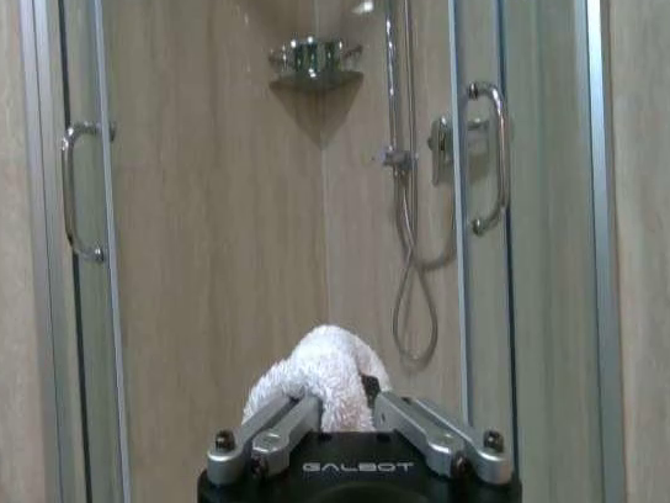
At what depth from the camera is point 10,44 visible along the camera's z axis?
71.1cm

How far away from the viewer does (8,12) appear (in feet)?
2.33

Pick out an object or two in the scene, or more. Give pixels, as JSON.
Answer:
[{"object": "towel", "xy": [324, 374]}]

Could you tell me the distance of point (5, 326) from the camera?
687mm

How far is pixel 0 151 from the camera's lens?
2.294 ft

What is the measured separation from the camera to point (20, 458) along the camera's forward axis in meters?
0.71

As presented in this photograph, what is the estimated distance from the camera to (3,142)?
701 mm

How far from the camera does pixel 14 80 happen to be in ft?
2.33
